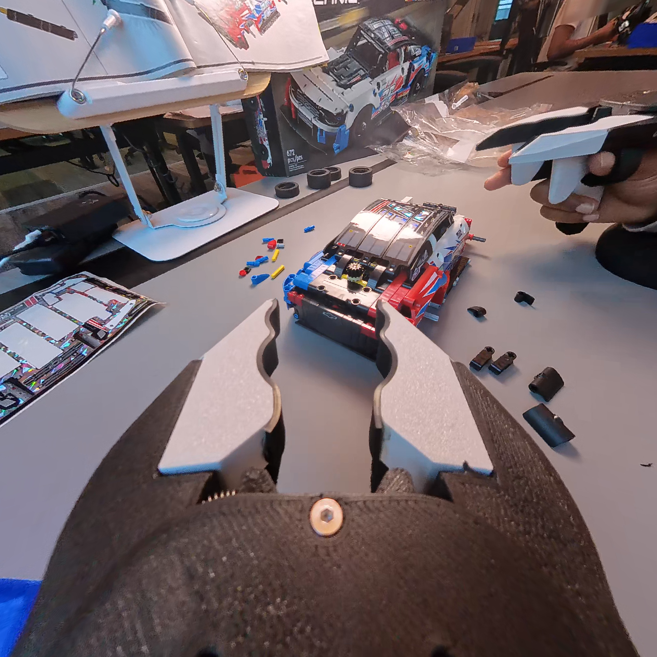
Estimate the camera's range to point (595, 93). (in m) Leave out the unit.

0.839

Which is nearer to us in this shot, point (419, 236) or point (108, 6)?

point (419, 236)

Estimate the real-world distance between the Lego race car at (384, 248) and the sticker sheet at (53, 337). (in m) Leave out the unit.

0.316

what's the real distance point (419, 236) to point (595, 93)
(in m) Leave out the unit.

1.151

